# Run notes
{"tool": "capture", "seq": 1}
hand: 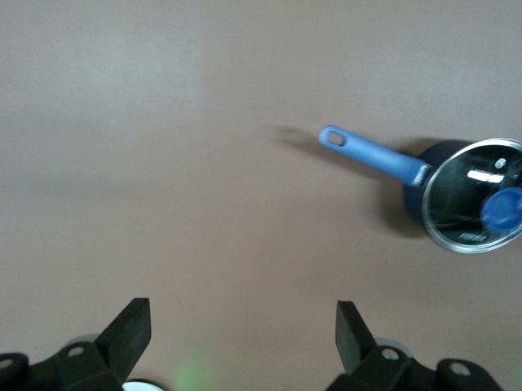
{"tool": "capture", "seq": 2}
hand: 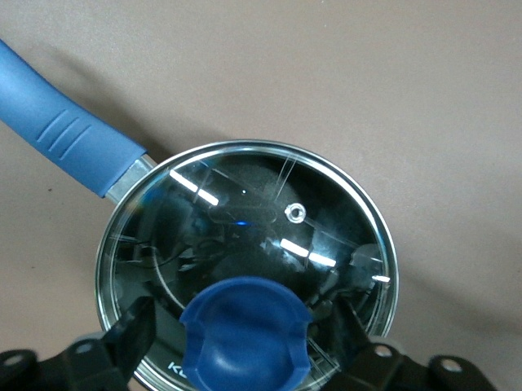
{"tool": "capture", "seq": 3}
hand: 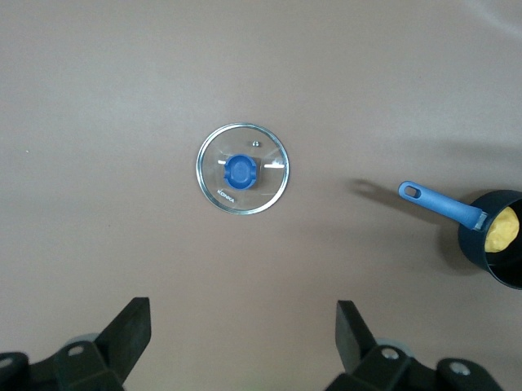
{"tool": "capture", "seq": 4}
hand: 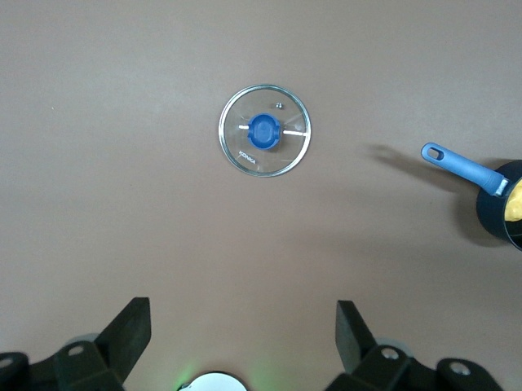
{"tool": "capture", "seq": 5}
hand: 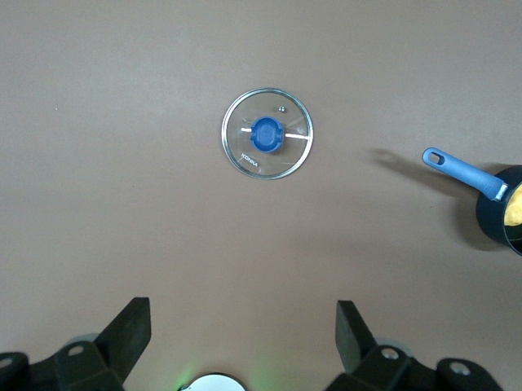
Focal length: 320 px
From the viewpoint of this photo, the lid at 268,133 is 54.7 centimeters away.
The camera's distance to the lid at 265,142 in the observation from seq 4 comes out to 54.5 centimeters.
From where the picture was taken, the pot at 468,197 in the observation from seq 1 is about 44.6 centimeters away.
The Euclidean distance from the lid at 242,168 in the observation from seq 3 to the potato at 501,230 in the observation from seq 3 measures 47.1 centimeters.
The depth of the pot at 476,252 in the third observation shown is 55.6 centimeters.
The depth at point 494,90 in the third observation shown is 56.9 centimeters.
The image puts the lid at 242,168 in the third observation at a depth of 54.1 centimeters.
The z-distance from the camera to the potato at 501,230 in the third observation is 55.7 centimeters.
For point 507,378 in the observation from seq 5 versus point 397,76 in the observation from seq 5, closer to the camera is point 397,76 in the observation from seq 5.
